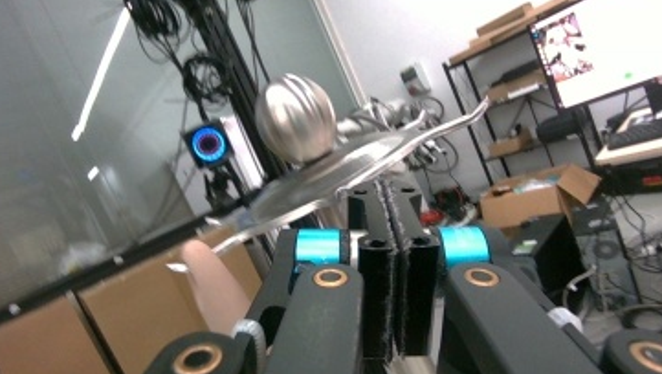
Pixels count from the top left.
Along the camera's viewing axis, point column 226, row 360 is 5 centimetres out.
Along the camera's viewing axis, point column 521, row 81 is 276 centimetres out.
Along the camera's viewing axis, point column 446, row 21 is 306 centimetres out.
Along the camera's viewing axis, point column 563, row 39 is 145 centimetres out.
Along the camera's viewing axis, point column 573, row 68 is 145 centimetres out.
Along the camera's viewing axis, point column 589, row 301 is 154 centimetres out.
